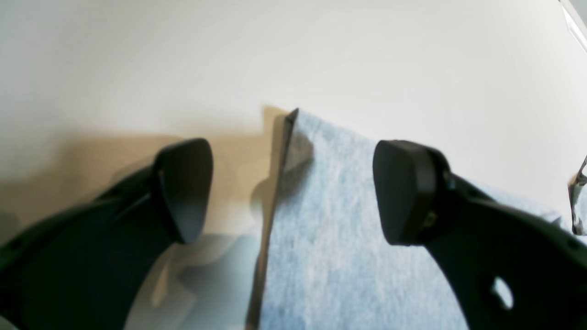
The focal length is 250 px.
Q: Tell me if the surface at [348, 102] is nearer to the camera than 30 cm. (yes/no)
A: yes
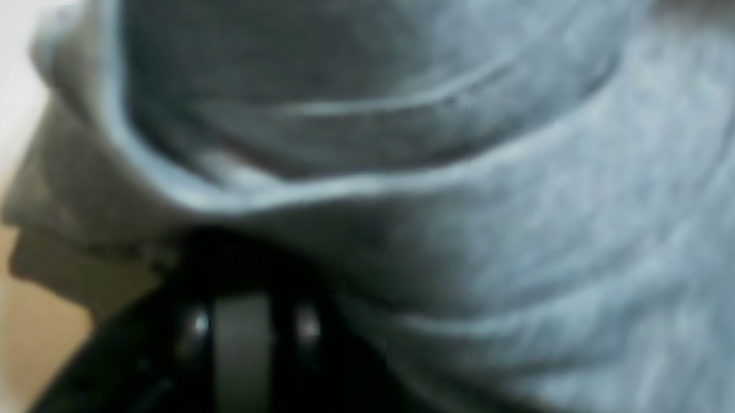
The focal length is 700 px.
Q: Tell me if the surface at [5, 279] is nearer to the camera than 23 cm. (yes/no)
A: yes
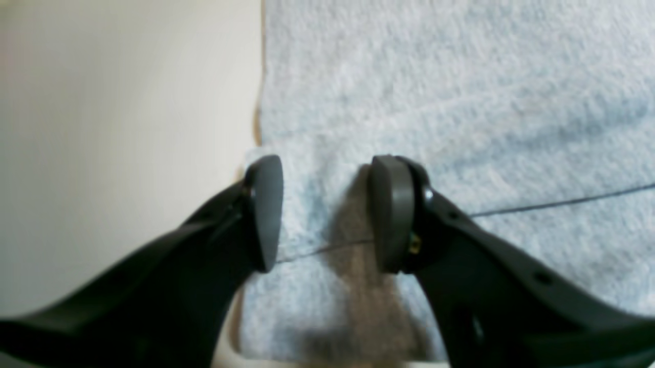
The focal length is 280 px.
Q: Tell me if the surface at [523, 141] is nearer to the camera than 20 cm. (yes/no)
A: yes
